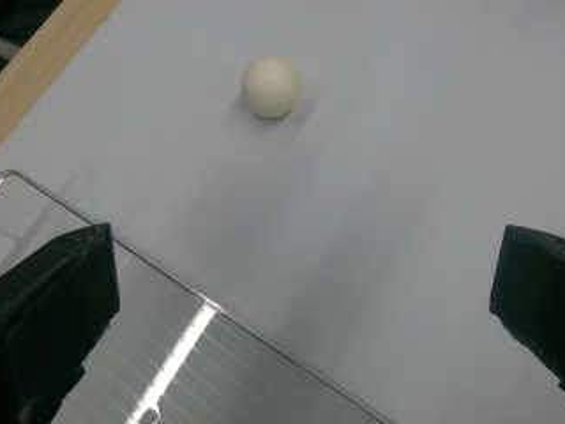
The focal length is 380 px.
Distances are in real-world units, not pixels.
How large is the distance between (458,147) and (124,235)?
23.2 cm

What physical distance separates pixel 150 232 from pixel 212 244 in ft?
0.155

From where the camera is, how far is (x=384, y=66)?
0.278 m

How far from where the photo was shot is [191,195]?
269mm

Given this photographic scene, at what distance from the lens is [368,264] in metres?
0.233

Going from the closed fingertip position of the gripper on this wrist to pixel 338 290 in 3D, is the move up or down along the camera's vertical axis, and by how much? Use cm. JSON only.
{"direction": "down", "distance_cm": 4.0}

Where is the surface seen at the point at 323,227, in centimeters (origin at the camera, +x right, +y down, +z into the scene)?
(2.6, 1.0, 24.6)

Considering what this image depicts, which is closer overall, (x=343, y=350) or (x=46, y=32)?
(x=343, y=350)

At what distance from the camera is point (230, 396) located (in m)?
0.219

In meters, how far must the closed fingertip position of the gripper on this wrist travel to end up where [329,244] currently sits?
0.130

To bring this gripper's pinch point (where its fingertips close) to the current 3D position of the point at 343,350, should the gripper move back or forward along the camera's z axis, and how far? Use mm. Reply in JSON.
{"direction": "forward", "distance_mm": 105}

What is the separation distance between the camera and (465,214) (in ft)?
0.765

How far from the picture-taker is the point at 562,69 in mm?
254

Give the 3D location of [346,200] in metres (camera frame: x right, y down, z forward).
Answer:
(0.041, -0.007, 0.249)

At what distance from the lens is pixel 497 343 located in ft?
0.680

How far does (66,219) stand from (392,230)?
0.235 metres

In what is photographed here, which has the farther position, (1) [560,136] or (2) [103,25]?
(2) [103,25]

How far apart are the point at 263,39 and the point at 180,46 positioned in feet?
0.234

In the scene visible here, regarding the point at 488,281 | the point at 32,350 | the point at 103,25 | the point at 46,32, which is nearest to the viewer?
the point at 32,350

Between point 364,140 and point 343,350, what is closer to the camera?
point 343,350

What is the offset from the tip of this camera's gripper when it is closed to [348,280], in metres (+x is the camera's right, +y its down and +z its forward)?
(0.034, 0.033, 0.118)

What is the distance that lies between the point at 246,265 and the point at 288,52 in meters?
0.169

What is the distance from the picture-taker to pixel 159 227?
26.5 centimetres

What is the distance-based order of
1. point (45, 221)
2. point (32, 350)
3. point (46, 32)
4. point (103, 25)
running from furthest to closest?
point (46, 32)
point (103, 25)
point (45, 221)
point (32, 350)

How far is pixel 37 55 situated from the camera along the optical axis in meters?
0.369

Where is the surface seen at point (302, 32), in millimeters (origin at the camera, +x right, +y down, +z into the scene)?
(16, -141, 302)

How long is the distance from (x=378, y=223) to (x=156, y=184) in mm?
158
